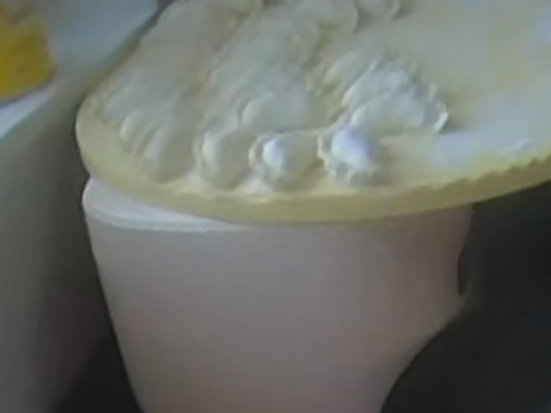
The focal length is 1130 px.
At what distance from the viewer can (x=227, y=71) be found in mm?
836

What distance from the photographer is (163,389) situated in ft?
2.49

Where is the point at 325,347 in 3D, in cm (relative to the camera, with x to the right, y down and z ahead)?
(3.1, 8.7, 70.2)

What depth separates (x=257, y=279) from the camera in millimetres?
674

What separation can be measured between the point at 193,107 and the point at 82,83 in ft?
0.31

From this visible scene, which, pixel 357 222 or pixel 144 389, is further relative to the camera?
pixel 144 389

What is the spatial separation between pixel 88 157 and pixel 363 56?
19.9 cm

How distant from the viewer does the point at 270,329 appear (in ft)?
2.29

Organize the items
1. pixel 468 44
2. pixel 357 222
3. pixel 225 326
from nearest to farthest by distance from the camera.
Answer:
pixel 357 222, pixel 225 326, pixel 468 44

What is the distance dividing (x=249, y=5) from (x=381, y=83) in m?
0.27

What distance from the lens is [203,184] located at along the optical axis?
661mm

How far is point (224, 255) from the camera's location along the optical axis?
67.0 centimetres

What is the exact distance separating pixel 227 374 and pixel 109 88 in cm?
22.3

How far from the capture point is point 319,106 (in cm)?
72.6

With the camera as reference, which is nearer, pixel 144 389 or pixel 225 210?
pixel 225 210

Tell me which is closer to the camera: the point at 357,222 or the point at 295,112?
the point at 357,222

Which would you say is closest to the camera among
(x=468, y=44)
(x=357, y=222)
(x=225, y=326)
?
(x=357, y=222)

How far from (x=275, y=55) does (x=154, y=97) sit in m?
0.09

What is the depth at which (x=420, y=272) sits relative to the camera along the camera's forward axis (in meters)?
0.67

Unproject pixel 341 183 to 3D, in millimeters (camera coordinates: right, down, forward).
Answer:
(37, -13, 628)

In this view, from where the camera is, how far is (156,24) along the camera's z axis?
0.93m

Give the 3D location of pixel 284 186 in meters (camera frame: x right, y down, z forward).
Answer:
(0.005, -0.012, 0.635)

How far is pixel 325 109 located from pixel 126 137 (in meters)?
0.13
